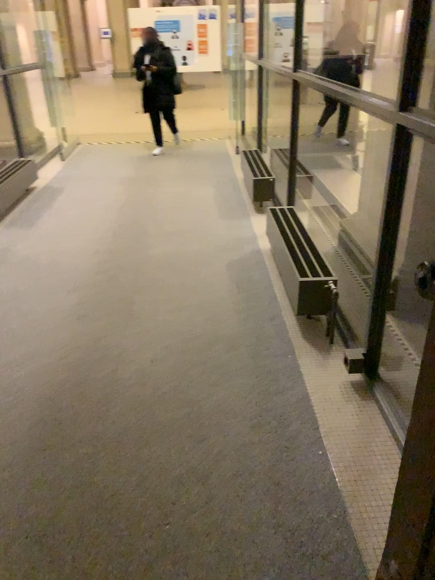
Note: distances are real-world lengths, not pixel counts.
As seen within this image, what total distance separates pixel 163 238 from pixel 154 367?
5.48 ft

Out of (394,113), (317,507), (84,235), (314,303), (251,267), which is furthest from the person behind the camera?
(84,235)

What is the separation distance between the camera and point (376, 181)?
281cm

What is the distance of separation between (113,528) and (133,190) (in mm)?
3835

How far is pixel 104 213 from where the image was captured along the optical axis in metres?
4.36

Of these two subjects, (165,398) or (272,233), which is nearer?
(165,398)

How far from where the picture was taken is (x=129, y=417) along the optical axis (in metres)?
2.01

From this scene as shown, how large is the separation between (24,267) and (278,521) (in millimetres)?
2576

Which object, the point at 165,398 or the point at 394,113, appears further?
the point at 165,398

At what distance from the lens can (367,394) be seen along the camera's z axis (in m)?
2.08

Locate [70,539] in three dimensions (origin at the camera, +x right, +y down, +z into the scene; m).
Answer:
(-0.46, 0.81, 1.53)

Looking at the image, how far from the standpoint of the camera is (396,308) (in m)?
2.21

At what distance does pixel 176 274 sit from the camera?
3219 millimetres

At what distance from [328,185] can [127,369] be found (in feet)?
10.0

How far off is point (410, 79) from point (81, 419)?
178 centimetres

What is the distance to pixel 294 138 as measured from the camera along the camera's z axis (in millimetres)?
3629

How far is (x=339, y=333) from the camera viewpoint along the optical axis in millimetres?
2502

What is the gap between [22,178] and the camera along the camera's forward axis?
4.89m

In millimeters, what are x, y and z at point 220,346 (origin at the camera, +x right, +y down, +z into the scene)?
(16, 319, 2443)

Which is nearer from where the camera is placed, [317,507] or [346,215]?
[317,507]

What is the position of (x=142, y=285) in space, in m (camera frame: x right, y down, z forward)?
(-0.47, 0.01, 3.09)

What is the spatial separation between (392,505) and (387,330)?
129 cm

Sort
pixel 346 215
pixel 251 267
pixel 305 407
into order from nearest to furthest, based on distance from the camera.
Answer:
pixel 305 407, pixel 251 267, pixel 346 215
